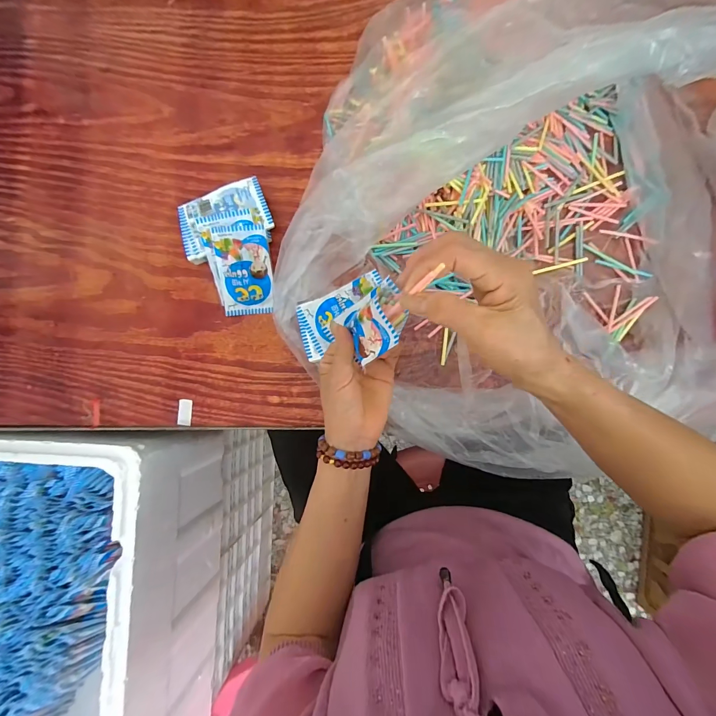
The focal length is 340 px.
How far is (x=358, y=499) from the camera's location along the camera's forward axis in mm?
345

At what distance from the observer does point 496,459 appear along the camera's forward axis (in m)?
0.361

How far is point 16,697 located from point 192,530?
38.8cm

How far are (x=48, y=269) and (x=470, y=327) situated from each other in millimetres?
546

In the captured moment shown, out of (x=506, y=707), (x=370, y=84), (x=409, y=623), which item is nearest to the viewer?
(x=506, y=707)

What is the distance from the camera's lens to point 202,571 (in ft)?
1.801

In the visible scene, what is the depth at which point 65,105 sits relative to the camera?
1.529 ft

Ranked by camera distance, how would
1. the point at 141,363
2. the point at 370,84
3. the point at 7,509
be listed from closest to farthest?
the point at 370,84, the point at 141,363, the point at 7,509

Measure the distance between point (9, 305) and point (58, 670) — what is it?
0.560 metres

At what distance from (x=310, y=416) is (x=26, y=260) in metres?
0.437

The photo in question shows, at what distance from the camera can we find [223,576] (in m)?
0.732

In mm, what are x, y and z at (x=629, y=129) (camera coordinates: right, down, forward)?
(314, -264, 392)

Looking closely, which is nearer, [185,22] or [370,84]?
[370,84]

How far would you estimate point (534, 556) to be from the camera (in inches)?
14.61

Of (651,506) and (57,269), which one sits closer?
(651,506)

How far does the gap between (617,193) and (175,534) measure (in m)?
0.716

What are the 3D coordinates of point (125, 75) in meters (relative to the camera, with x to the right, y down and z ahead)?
(-0.317, -0.385, 0.461)

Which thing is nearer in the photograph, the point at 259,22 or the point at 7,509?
the point at 259,22

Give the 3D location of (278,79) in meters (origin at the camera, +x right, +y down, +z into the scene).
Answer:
(-0.105, -0.363, 0.443)

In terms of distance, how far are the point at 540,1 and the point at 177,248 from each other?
0.462 metres

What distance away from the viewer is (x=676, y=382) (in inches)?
14.19

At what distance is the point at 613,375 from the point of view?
35.3cm

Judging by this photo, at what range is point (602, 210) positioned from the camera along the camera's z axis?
39.8cm
